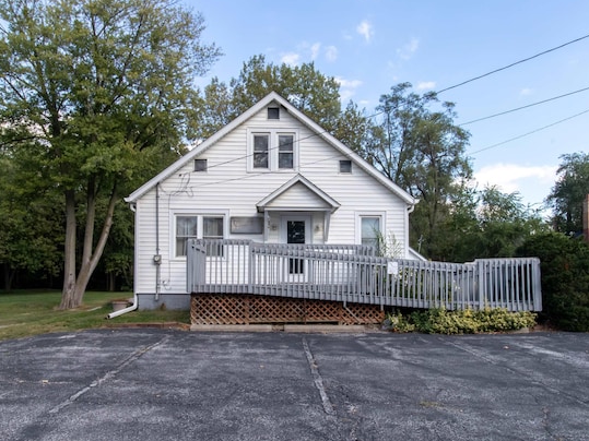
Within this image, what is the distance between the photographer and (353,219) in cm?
1308

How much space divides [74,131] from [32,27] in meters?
3.80

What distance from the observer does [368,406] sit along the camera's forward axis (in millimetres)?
4685

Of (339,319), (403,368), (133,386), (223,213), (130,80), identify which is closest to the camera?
(133,386)

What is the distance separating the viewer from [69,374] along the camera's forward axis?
5.85 meters

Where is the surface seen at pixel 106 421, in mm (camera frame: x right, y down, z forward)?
(-1817, 1949, 4143)

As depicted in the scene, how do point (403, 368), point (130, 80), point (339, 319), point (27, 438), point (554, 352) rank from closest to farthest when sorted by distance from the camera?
1. point (27, 438)
2. point (403, 368)
3. point (554, 352)
4. point (339, 319)
5. point (130, 80)

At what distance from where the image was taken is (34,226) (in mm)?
29269

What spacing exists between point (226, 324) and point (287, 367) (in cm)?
383

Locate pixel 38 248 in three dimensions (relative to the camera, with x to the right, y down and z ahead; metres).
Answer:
(-16.99, 1.85, 28.34)

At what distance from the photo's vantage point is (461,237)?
72.3 feet

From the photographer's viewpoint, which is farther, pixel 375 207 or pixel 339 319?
pixel 375 207

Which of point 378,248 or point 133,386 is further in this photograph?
point 378,248

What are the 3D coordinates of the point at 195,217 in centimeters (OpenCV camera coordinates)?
(-295, -8, 1270)

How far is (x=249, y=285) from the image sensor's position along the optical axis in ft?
32.5

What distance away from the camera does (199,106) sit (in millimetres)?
17091

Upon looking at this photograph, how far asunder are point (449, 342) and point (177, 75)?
13.6 metres

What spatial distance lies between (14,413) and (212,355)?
3.19 metres

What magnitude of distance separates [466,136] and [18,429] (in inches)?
1294

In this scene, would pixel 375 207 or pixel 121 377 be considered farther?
pixel 375 207

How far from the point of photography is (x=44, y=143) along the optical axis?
1638 centimetres

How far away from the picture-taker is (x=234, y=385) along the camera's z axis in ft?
17.7

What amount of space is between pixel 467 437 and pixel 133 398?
350cm
